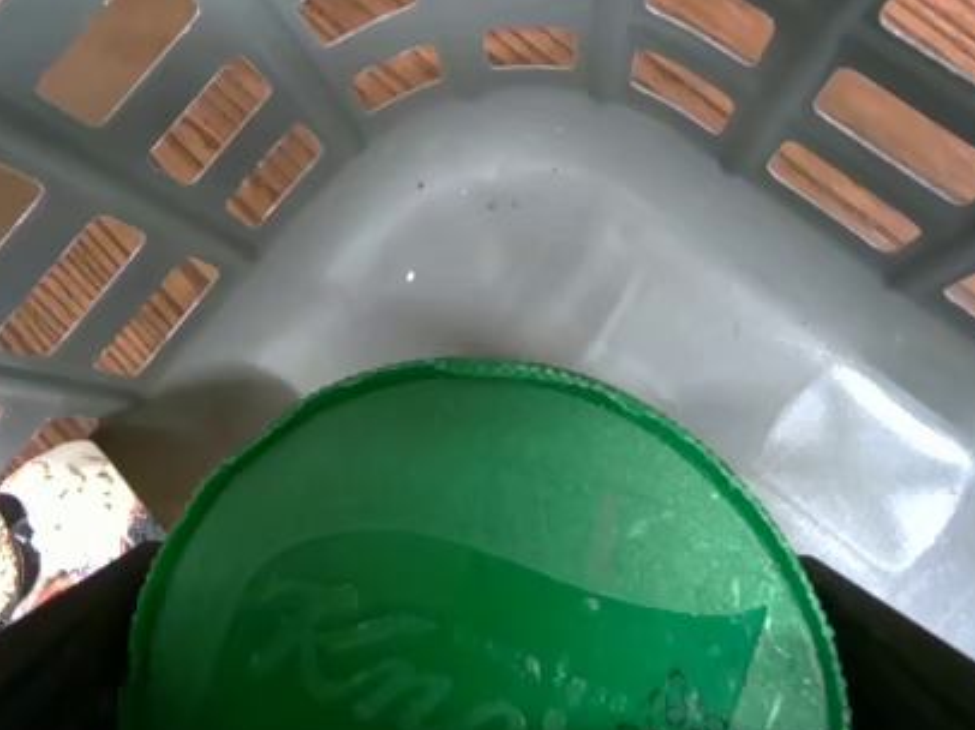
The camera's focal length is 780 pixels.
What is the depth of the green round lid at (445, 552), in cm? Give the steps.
Actual size ≈ 5.8 cm
Edge pixels: (162, 552), (791, 552)
Size in the image = 791 - 162 = 629 px
Depth = focal length × actual size / size in the image = 780 × 5.8 / 629 = 7.2 cm
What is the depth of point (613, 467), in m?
0.072
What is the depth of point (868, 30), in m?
0.094
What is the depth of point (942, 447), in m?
0.138
